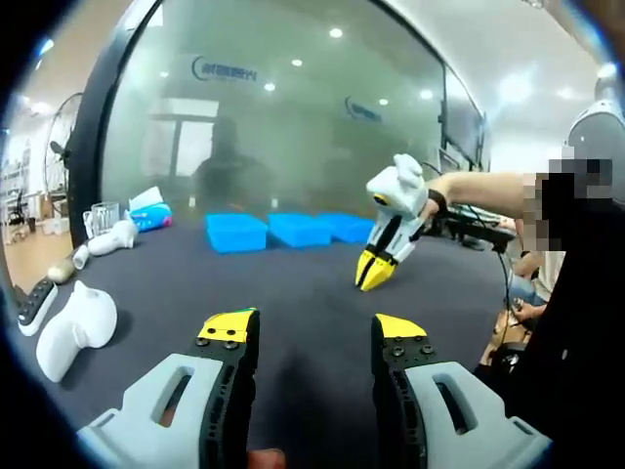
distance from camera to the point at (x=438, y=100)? 1.182 metres
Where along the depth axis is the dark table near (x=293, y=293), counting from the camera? 0.315 metres
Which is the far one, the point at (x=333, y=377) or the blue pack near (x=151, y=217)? The blue pack near (x=151, y=217)
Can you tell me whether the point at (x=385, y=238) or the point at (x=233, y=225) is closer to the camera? The point at (x=385, y=238)
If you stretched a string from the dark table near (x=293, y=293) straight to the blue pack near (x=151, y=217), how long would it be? 0.459 metres
